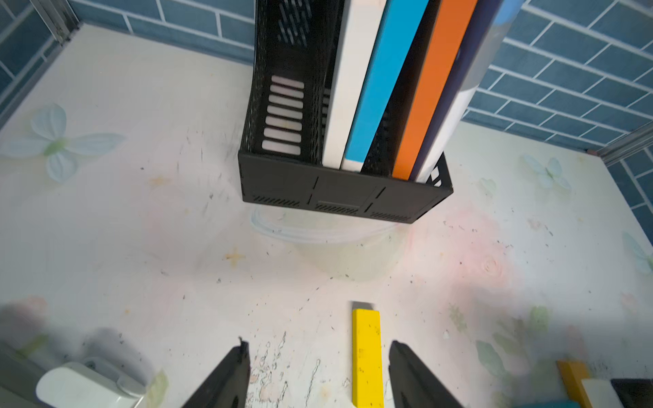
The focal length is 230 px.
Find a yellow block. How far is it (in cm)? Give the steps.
Location: (366, 319)
Edges: (352, 358), (381, 358)
Size in the image = 381 - 352 = 29 px
Real size: about 3.2 cm
Distance = focal length * real size / size in the image = 230 * 3.2 / 29 = 25.4 cm
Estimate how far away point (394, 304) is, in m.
0.295
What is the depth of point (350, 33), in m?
0.148
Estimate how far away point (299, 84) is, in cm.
41.4
